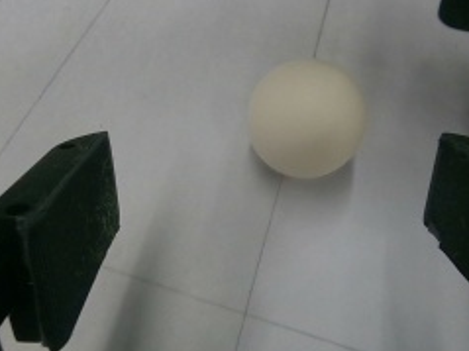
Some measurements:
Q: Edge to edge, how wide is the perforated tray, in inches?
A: Not found
Q: How much jaw opening does the cream-white ball require, in inches?
A: 1.5 in
